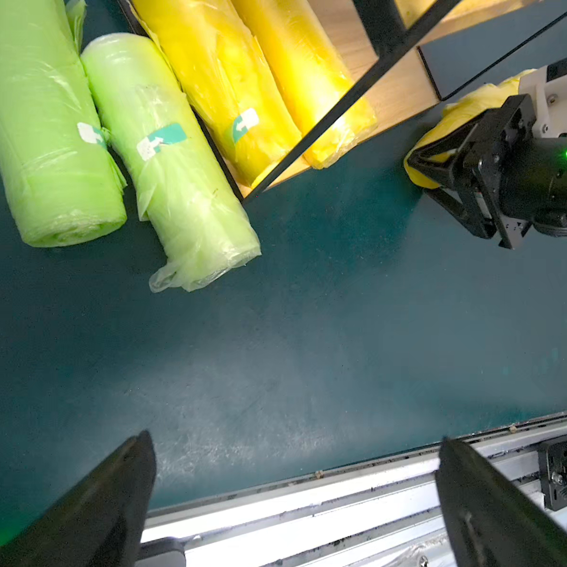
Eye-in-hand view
Would denying that the lime green roll at x=30, y=88 is to the right of the yellow roll at x=309, y=70 be a mistake? No
Suppose someone pokes the lime green roll at x=30, y=88 so it slides left in the picture; does it go toward the centre or away from the centre of the frame? Away from the centre
